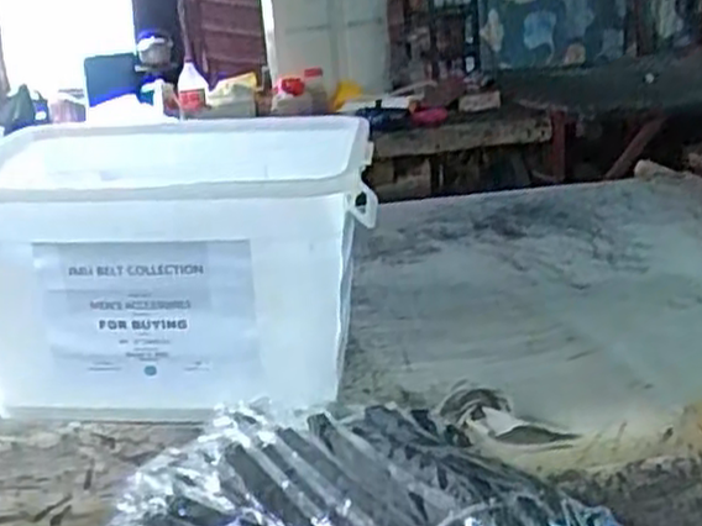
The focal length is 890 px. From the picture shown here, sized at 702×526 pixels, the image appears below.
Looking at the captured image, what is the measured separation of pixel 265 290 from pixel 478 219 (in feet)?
3.705

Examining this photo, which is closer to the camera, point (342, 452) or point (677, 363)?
point (342, 452)

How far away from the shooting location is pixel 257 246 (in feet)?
3.809

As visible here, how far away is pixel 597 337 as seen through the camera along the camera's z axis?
1523 millimetres

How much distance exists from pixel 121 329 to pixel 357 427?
1.166ft

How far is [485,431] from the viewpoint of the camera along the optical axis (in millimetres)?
1223

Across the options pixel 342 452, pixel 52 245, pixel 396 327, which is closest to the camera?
pixel 342 452

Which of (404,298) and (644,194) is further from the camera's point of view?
(644,194)

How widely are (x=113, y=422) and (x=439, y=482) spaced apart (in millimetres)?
536

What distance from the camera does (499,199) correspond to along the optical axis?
2350 mm

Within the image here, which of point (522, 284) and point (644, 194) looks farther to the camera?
point (644, 194)

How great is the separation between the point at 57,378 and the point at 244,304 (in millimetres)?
295

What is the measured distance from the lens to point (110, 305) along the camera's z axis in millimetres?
1205

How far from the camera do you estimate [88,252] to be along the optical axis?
3.820ft

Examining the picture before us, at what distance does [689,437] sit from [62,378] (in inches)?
33.85

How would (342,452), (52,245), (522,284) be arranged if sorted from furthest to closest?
(522,284) → (52,245) → (342,452)

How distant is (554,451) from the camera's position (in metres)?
1.191

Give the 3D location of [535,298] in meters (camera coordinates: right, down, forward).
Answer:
(0.353, 0.067, 1.719)

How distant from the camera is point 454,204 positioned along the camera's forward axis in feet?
7.724

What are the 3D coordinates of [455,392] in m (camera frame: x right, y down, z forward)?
(0.152, 0.188, 1.312)

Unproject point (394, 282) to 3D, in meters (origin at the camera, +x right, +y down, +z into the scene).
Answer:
(0.090, 0.039, 1.847)

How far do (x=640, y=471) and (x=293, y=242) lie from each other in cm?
52.7

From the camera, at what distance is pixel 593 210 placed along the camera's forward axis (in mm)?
2322
